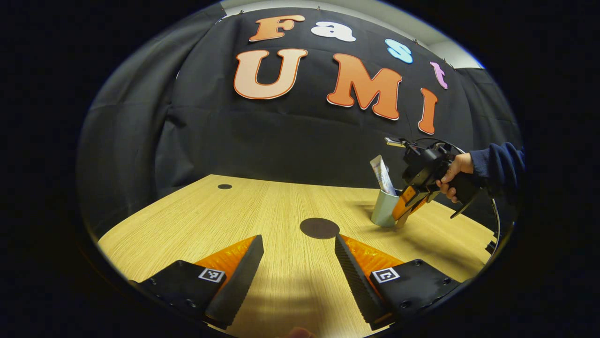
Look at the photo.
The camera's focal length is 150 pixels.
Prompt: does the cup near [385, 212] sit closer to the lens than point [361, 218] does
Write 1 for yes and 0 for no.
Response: 1

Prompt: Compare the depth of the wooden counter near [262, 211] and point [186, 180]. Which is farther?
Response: Point [186, 180] is farther.

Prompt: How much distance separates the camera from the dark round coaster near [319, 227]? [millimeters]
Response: 353 mm, roughly.

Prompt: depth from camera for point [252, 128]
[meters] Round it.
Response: 0.62 m from the camera.

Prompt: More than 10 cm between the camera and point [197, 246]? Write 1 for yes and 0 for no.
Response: 1

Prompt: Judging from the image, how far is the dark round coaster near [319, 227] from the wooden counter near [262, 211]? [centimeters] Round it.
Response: Best guess: 17 cm.

